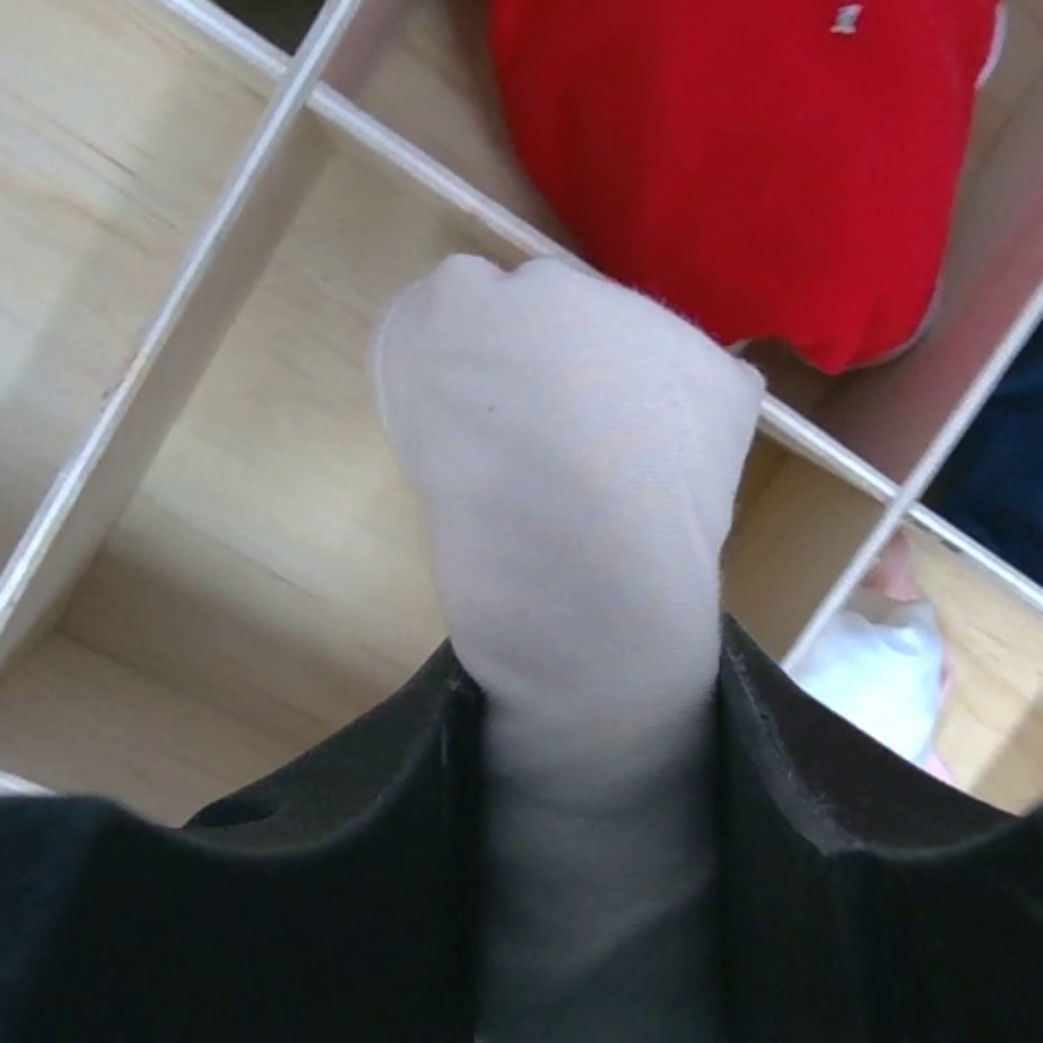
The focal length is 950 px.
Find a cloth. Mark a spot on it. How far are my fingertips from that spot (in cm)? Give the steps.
Where the fingertips would meet: pixel (603, 634), depth ≈ 15.0 cm
Cloth: pixel (739, 131), depth ≈ 13.3 cm
Ahead = object depth − fingertip depth = 13.3 − 15.0 = -1.7 cm
Right of the fingertips ≈ 2.0 cm
Down from the fingertips ≈ -7.3 cm
Straight-line distance = √(ahead² + right² + down²) = √((-1.7)² + 2.0² + (-7.3)²) = 7.8 cm
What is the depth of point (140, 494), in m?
0.177
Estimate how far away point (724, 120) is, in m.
0.133
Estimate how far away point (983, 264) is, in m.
0.169
